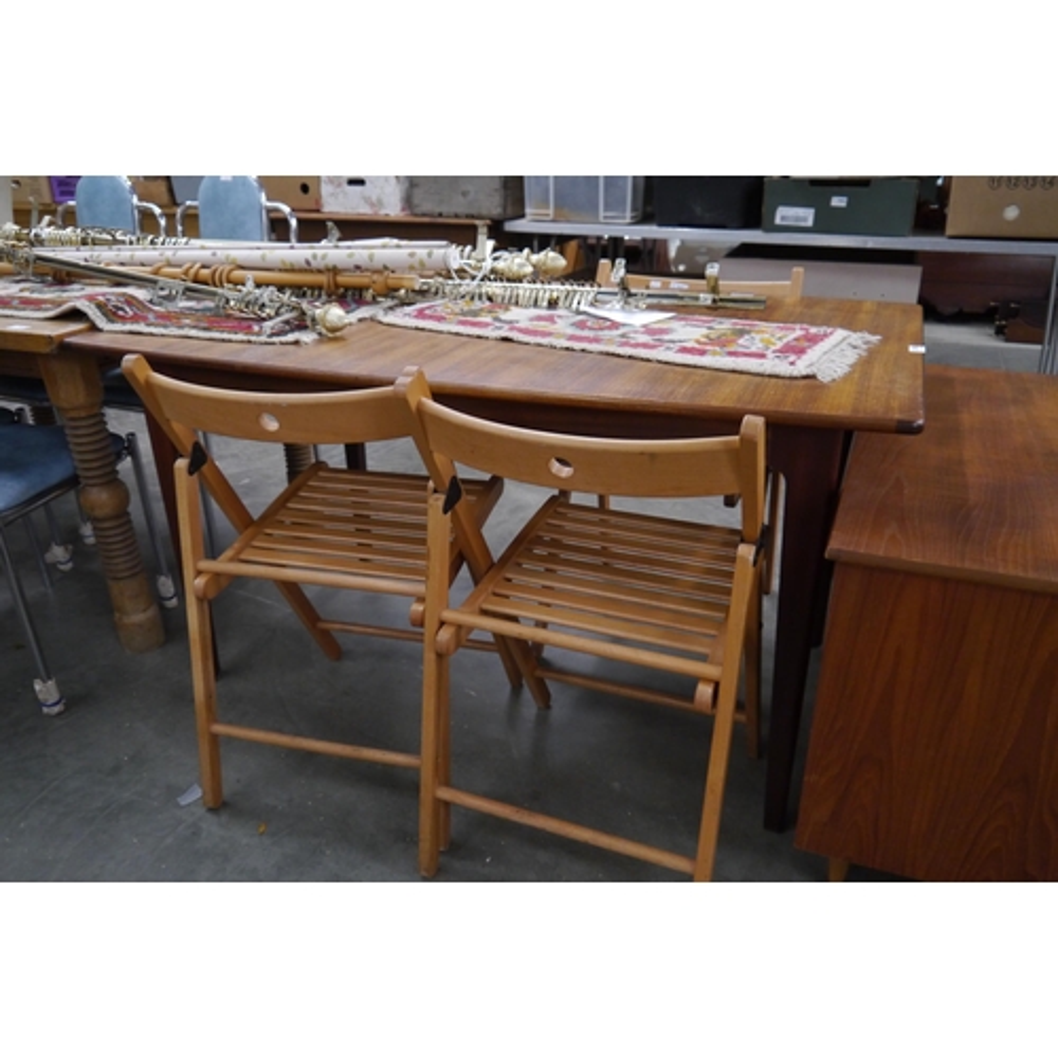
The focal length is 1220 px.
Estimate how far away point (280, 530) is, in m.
2.09
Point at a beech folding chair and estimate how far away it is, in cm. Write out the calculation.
Pixel: (595, 595)
Edge pixels: (587, 439), (612, 849)
Size in pixels = √((612 − 587)² + (849 − 439)²) = 411 px
Actual size ≈ 61.9 cm
Depth = focal length × actual size ÷ size in pixels = 1220 × 61.9 ÷ 411 = 183.7 cm
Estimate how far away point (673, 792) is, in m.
2.14
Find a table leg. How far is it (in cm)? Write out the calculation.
Pixel: (798, 591)
Edge pixels: (777, 828), (811, 430)
Size in pixels = √((811 − 777)² + (828 − 430)²) = 399 px
Actual size ≈ 60.2 cm
Depth = focal length × actual size ÷ size in pixels = 1220 × 60.2 ÷ 399 = 184.1 cm
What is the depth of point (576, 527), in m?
2.06
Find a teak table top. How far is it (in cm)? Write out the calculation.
Pixel: (587, 375)
Edge pixels: (66, 343), (917, 381)
Size in pixels = √((917 − 66)² + (381 − 343)²) = 852 px
Actual size ≈ 133.4 cm
Depth = focal length × actual size ÷ size in pixels = 1220 × 133.4 ÷ 852 = 191.0 cm
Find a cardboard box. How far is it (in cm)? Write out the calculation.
Pixel: (841, 206)
Edge pixels: (764, 204), (915, 206)
Size in pixels = √((915 − 764)² + (206 − 204)²) = 151 px
Actual size ≈ 46.6 cm
Depth = focal length × actual size ÷ size in pixels = 1220 × 46.6 ÷ 151 = 376.5 cm
